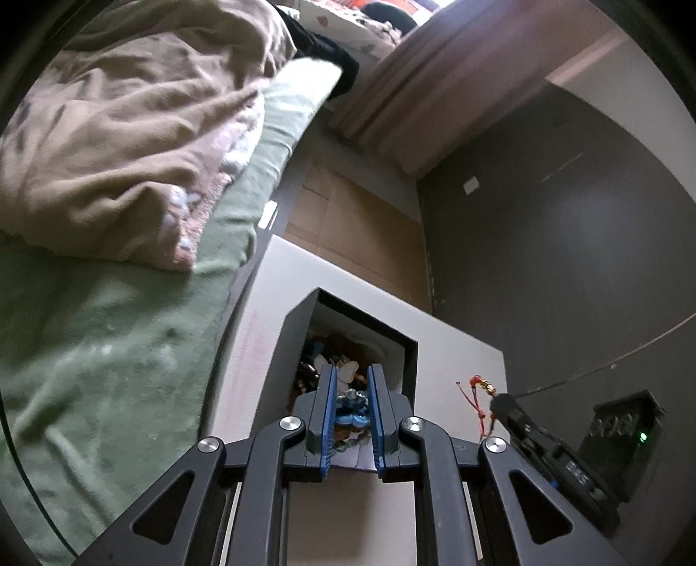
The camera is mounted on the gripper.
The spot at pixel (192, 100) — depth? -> Roughly 8 in.
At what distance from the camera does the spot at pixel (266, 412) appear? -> Roughly 6 in.
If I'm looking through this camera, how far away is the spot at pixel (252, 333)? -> Roughly 8 in.
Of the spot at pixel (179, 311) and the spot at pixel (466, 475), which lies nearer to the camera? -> The spot at pixel (466, 475).
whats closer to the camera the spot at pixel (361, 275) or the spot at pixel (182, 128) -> The spot at pixel (182, 128).
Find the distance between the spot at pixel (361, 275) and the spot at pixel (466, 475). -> Roughly 36 in.
